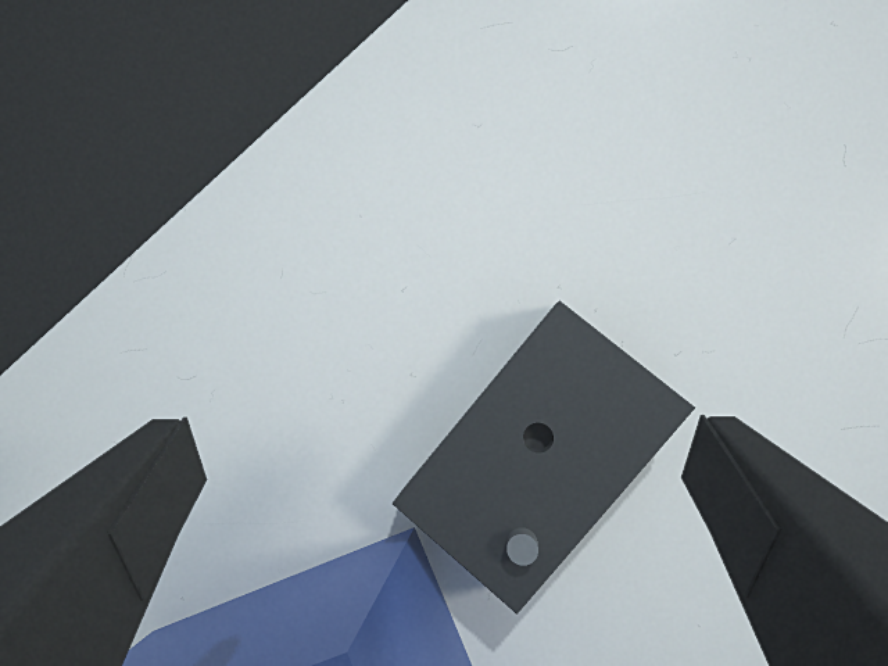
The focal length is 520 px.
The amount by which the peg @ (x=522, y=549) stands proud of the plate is 0.6 cm.
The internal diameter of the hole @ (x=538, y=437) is 1.0 cm.
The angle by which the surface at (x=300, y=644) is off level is 90 degrees.
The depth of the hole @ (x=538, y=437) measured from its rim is 0.6 cm.
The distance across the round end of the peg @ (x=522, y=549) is 1.0 cm.
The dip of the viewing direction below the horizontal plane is 82 degrees.
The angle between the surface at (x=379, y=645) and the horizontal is 90 degrees.
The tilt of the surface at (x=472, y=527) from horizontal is 0 degrees.
